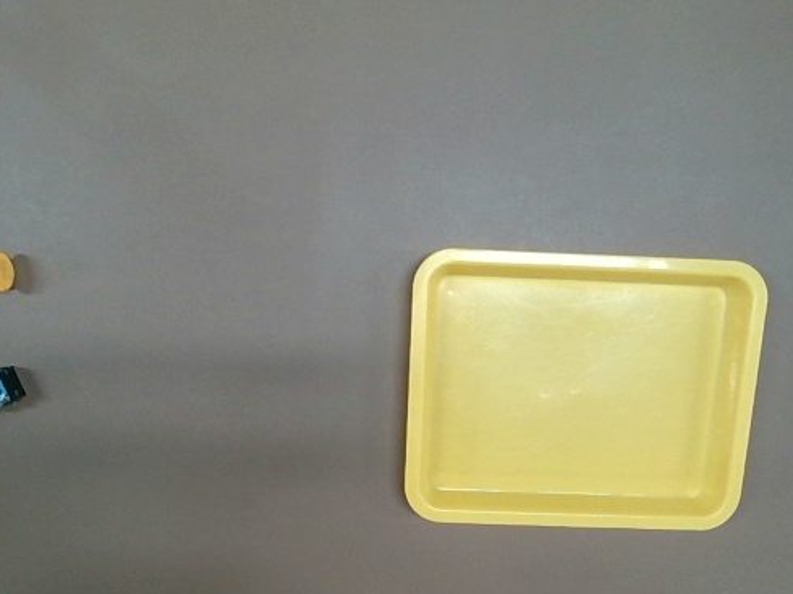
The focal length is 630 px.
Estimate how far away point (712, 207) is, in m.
0.594
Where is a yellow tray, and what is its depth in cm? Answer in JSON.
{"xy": [583, 389], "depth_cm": 62.5}
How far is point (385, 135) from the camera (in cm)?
58.2
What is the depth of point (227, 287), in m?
0.605
